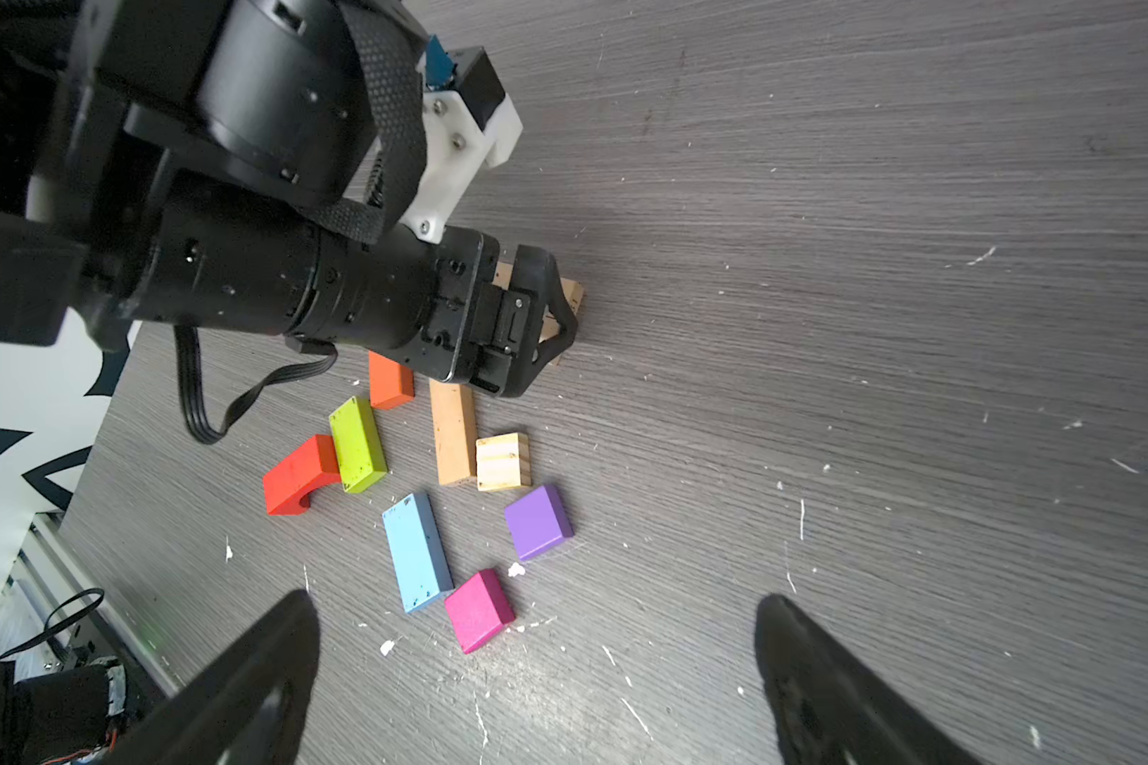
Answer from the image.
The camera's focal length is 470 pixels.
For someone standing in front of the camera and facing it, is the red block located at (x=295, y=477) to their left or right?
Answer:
right
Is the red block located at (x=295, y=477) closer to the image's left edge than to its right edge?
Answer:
yes
